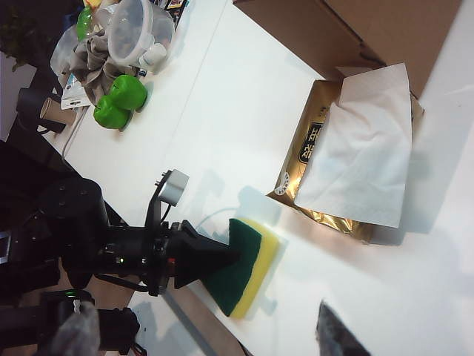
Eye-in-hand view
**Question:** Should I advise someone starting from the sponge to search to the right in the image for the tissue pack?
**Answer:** Yes.

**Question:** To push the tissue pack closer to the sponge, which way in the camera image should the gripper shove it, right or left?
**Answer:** Left.

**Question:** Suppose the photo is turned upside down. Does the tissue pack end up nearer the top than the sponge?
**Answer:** No.

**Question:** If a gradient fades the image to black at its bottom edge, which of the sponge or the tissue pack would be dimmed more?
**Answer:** The sponge.

